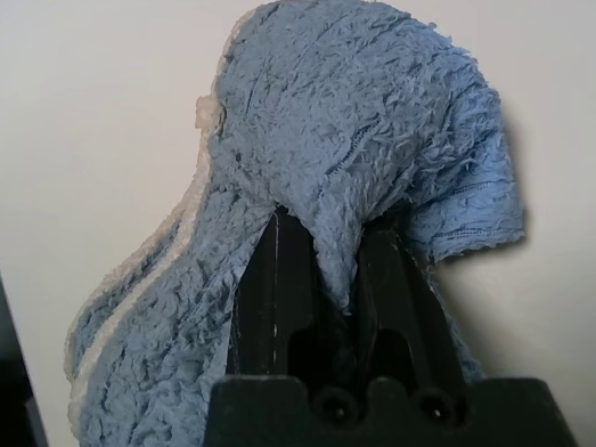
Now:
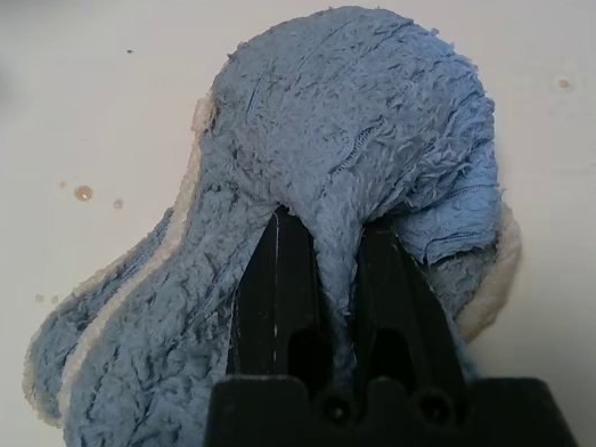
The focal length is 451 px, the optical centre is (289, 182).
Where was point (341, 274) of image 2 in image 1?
moved
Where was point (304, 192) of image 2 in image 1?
moved
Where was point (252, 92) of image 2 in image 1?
moved
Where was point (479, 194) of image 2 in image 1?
moved
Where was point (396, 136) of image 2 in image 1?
moved
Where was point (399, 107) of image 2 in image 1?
moved
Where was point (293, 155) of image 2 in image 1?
moved
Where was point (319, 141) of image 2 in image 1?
moved
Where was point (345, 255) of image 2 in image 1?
moved
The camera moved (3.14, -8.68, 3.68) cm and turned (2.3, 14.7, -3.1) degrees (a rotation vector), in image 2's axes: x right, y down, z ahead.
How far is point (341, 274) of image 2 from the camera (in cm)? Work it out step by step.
Same point in image 1: it moved, so can't triangulate
Depth by eye ≈ 9.2 cm
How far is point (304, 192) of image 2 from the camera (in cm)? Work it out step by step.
Same point in image 1: it moved, so can't triangulate
Depth by eye ≈ 9.9 cm
